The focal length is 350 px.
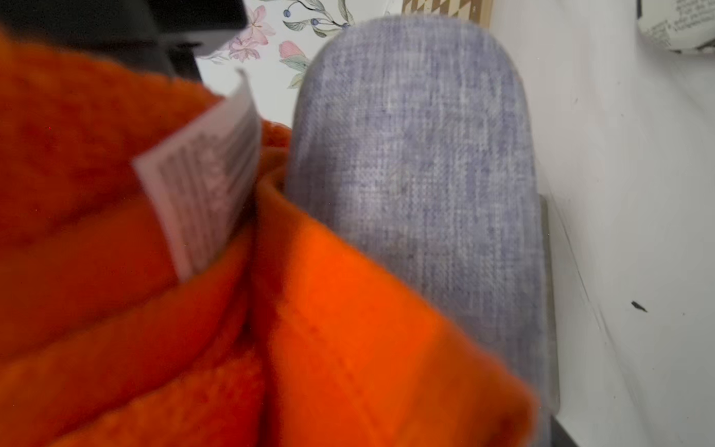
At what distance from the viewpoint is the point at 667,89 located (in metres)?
0.184

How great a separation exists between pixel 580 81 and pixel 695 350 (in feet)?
0.606

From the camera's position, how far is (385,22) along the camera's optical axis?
8.2 centimetres

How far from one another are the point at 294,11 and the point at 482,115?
25.70 inches

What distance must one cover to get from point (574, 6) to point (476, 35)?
26.0cm

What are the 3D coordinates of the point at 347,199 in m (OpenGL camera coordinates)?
(-0.002, 0.005, -0.075)

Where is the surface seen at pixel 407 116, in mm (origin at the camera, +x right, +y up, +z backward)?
(11, 22, -75)

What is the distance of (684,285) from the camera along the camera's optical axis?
6.64 inches

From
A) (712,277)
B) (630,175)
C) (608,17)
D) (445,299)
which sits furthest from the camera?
(608,17)

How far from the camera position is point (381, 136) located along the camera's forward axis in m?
0.075

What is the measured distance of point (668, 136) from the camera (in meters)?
0.182

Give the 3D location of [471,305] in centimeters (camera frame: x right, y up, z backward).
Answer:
(2.3, -1.5, -6.7)

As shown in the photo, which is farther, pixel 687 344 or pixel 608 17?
pixel 608 17

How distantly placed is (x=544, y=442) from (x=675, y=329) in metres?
0.172

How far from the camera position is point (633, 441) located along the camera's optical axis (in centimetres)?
18.9

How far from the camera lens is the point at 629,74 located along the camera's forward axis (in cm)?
20.8

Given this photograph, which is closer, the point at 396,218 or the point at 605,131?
the point at 396,218

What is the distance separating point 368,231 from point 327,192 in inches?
0.49

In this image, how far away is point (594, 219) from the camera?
0.734 feet

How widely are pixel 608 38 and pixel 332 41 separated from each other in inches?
9.73

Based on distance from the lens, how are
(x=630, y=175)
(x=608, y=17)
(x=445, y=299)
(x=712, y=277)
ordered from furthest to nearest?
(x=608, y=17)
(x=630, y=175)
(x=712, y=277)
(x=445, y=299)

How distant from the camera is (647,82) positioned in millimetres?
196

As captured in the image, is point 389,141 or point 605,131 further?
point 605,131
